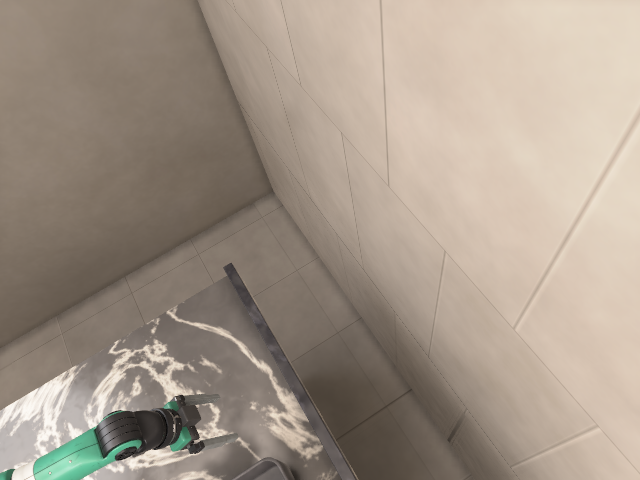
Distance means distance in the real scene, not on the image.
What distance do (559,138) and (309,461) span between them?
86.1 centimetres

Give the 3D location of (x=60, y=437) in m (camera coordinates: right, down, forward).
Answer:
(-0.602, 0.458, 1.145)

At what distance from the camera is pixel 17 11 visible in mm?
1318

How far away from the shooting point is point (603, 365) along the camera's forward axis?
55.8cm

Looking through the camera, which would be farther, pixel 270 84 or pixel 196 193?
pixel 196 193

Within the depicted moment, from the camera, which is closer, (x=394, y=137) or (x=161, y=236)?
(x=394, y=137)

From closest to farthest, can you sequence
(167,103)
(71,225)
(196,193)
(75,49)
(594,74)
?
(594,74) → (75,49) → (167,103) → (71,225) → (196,193)

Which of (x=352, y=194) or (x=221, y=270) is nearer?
(x=352, y=194)

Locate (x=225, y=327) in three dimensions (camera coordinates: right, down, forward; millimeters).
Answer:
(-233, 216, 1219)

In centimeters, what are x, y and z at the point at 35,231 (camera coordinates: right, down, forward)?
(-108.2, -3.2, 187.7)

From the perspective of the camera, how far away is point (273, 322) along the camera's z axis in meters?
2.121

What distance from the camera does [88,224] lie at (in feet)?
6.526

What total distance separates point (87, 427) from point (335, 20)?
3.399ft

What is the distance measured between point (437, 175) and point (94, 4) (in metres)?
1.228

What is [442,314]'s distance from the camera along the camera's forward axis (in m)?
1.010

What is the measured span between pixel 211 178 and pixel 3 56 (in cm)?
91.8

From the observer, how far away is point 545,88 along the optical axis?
40.7 cm

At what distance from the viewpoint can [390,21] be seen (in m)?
0.571

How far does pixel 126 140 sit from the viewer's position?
179.2cm

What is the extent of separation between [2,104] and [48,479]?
1177mm

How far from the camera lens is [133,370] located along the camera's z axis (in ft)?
3.935

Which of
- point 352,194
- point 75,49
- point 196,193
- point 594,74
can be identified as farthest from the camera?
point 196,193

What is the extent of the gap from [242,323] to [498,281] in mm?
705
